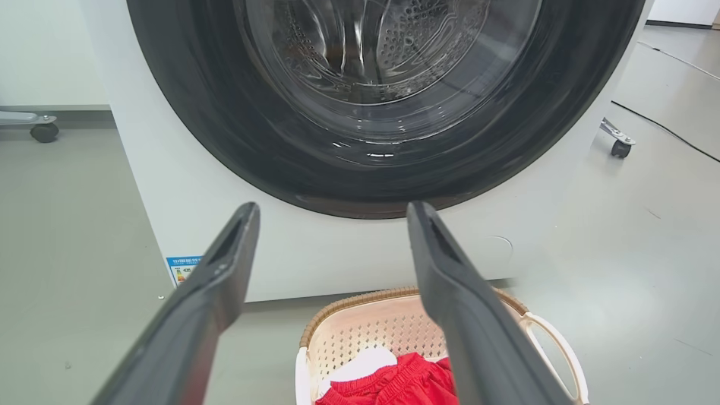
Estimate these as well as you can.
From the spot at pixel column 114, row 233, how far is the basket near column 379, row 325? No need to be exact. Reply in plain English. approx 0.59 m
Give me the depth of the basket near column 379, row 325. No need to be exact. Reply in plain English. Maybe 0.51 m.
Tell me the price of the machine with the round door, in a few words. Can't tell from the photo.
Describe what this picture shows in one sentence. Two dark gripper fingers reach toward a white front-loading washing machine with a dark round door, with a pale perforated basket holding red and white fabric on the floor below.
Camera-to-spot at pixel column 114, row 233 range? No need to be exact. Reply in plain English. I'd say 0.72 m.
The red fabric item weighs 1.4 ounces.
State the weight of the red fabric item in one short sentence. The red fabric item weighs 1.4 ounces.
